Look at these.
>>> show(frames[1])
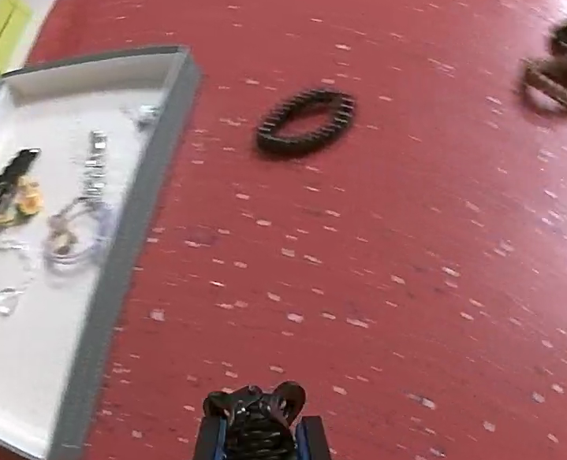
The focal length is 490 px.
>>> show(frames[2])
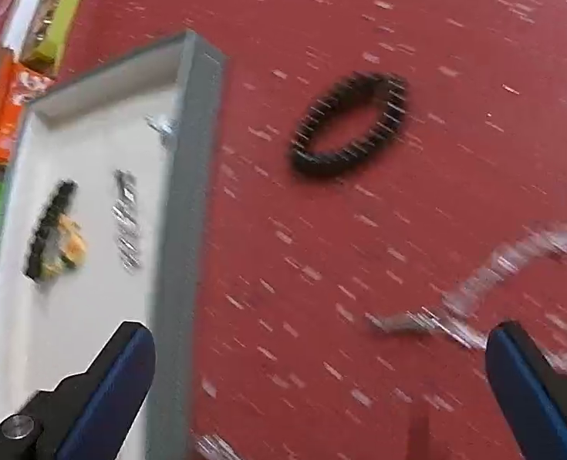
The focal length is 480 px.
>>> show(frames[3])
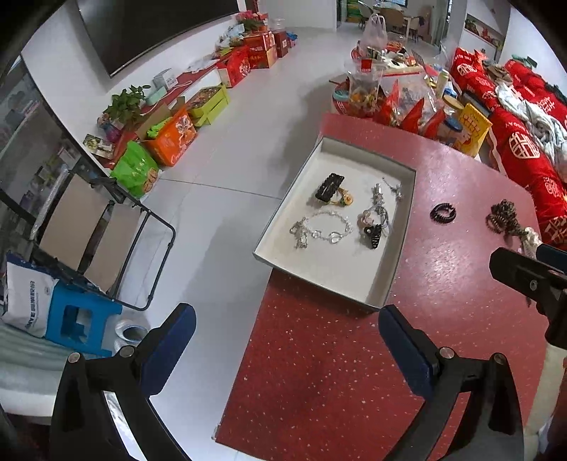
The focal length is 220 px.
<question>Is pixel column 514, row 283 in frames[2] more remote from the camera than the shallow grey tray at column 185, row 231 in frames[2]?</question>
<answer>No.</answer>
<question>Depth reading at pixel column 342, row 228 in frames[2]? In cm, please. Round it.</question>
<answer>From the lens, pixel column 342, row 228 in frames[2] is about 22 centimeters away.</answer>
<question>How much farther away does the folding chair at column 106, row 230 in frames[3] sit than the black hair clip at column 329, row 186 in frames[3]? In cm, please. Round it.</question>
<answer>The range offset of the folding chair at column 106, row 230 in frames[3] beyond the black hair clip at column 329, row 186 in frames[3] is 42 centimeters.</answer>
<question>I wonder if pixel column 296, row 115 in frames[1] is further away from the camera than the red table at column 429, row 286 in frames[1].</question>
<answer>Yes.</answer>
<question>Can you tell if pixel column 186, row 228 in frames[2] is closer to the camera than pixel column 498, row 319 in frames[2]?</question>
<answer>No.</answer>
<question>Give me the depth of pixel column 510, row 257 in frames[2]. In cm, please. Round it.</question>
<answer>The camera is separated from pixel column 510, row 257 in frames[2] by 17 centimeters.</answer>
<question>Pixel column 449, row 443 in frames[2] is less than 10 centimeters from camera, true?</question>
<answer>No.</answer>
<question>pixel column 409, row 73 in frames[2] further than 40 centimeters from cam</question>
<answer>No.</answer>
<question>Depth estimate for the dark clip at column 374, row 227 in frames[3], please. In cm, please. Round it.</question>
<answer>The dark clip at column 374, row 227 in frames[3] lies at roughly 33 centimeters from the camera.</answer>
